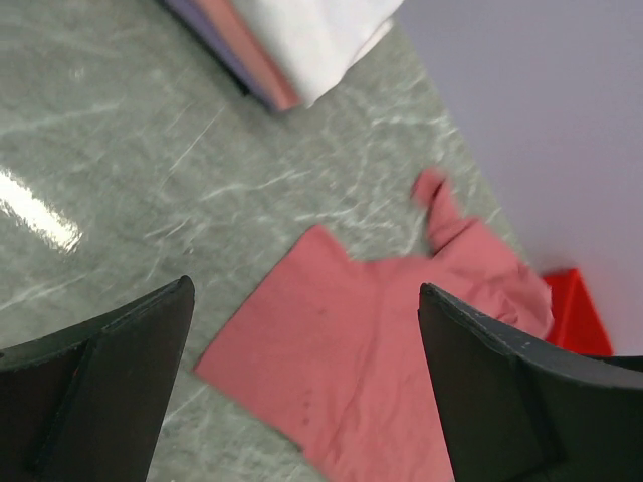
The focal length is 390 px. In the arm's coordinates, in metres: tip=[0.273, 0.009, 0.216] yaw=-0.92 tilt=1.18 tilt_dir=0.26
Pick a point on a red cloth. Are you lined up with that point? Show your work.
Red cloth: at (319, 353)
Spot straight below the gripper: (133, 294)
Gap right in the picture ≈ 0.188 m
Gap up in the picture ≈ -0.058 m
Picture right, in the arm's axes = (cos(yaw), sin(yaw)) = (cos(-0.92), sin(-0.92)) = (0.606, -0.796)
Picture up, in the arm's axes = (-sin(yaw), cos(yaw)) = (0.796, 0.606)
Move = gap right × picture right + gap up × picture up = 0.188 × (0.606, -0.796) + (-0.058) × (0.796, 0.606) = (0.068, -0.185) m
Target = tip + move = (0.273, 0.009) + (0.068, -0.185) = (0.341, -0.176) m
Distance to move = √(0.068² + (-0.185)²) = 0.197 m
Lined up (within 0.02 m)? 0.197 ≥ 0.02, so no
